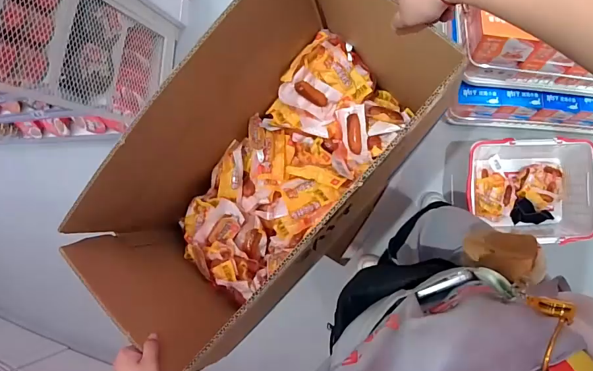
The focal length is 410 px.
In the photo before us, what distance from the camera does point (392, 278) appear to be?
576mm

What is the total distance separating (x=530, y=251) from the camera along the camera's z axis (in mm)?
478

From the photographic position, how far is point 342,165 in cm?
73.4

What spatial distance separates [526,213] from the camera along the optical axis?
1.235 m

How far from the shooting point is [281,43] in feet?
2.088

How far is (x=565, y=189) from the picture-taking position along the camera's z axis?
1.197 meters

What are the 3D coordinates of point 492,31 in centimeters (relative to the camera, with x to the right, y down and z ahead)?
(38.1, -29.5, 67.9)

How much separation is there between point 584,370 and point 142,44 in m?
1.575

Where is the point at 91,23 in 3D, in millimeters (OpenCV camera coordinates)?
(-648, -516, 1099)

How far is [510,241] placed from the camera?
49.5 cm

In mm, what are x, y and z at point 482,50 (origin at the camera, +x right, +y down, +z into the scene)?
(400, -285, 767)

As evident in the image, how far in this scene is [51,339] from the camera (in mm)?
1848

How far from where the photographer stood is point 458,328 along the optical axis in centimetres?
27.3
